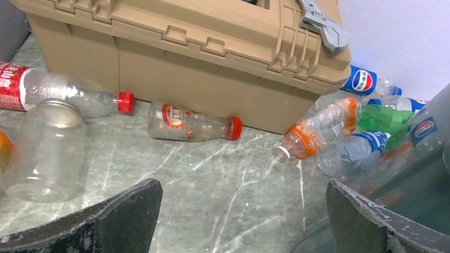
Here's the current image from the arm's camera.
the red-and-white label at (3,92) L/R: Left.
